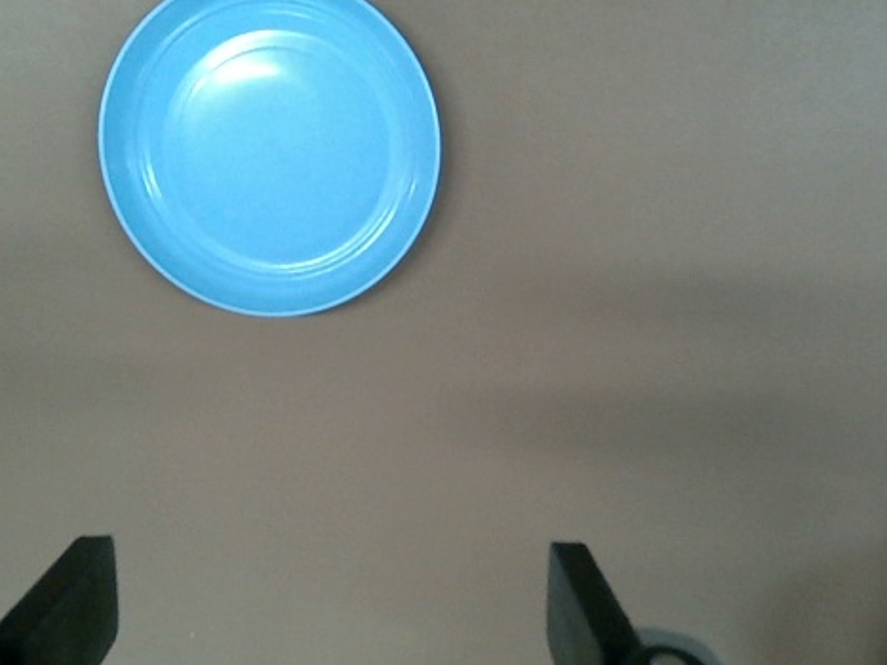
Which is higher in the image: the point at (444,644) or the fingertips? The fingertips.
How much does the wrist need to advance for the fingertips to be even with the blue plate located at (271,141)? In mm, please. ~294 mm.
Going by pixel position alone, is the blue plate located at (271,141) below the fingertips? No.
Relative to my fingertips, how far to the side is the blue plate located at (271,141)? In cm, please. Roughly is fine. Left by 6 cm.
